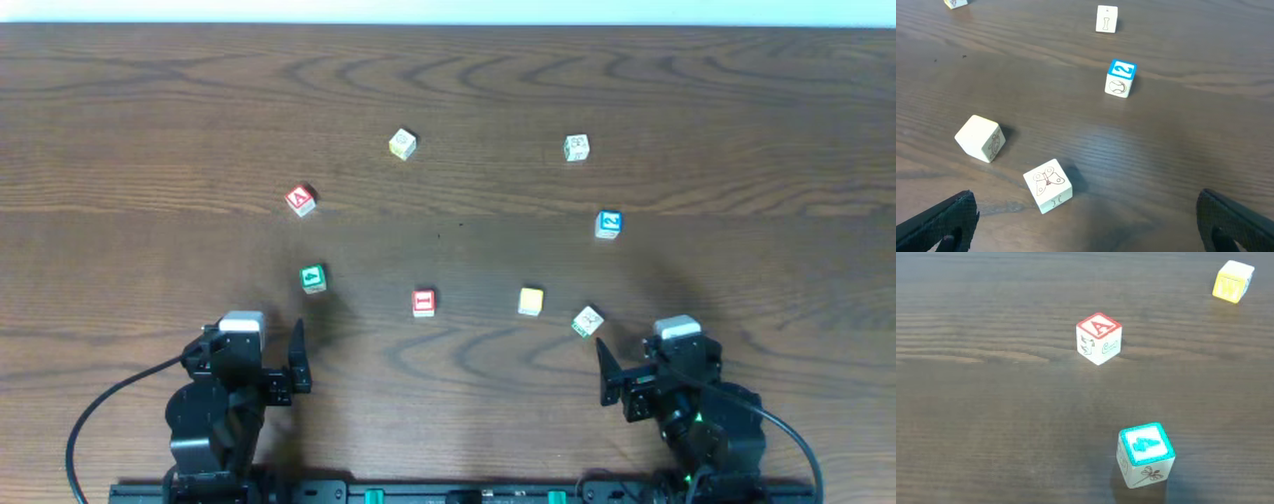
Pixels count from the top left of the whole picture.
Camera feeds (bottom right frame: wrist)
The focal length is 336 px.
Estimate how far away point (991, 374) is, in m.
0.301
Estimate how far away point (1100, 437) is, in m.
0.256
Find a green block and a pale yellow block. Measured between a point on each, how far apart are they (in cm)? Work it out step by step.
Green block: at (1145, 455), depth ≈ 21.1 cm
Pale yellow block: at (1233, 281), depth ≈ 35.3 cm
Difference across the image ≈ 20.3 cm
Depth difference = 35.3 − 21.1 = 14.2 cm
Total distance = √(difference across the image² + depth difference²) = √(20.3² + 14.2²) = 24.8 cm
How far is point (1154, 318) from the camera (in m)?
0.350
